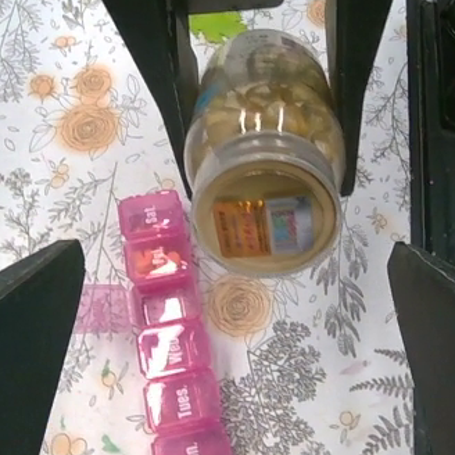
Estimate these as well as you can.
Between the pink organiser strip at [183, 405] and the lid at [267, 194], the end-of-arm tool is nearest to the lid.
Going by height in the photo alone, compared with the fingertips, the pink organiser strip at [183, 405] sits lower.
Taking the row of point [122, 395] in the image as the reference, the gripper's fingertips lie above it.
